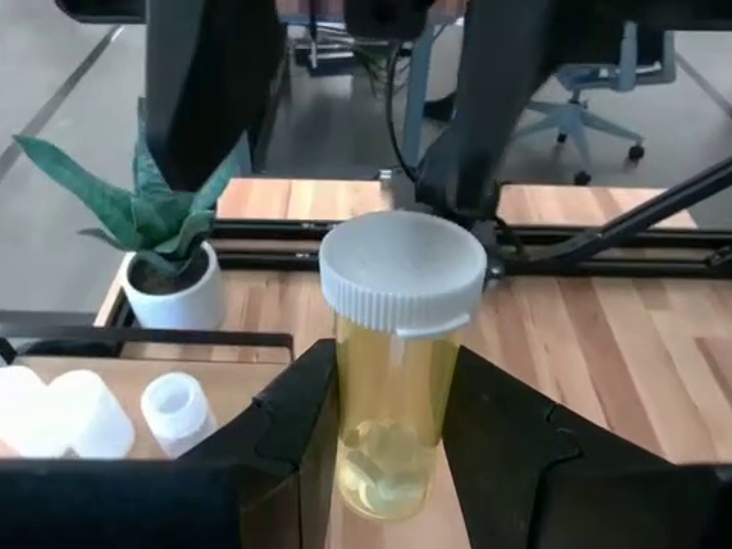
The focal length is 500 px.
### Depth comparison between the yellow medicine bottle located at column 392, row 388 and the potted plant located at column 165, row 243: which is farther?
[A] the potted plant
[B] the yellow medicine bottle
[A]

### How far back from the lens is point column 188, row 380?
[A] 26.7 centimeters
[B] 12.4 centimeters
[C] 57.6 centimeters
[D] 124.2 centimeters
[A]

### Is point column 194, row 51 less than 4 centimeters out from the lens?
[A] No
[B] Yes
[A]

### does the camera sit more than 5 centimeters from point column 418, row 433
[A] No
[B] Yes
[B]

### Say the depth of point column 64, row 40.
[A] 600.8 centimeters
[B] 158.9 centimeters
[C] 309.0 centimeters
[C]

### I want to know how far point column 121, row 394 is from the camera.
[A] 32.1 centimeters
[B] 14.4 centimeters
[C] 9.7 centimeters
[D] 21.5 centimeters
[A]

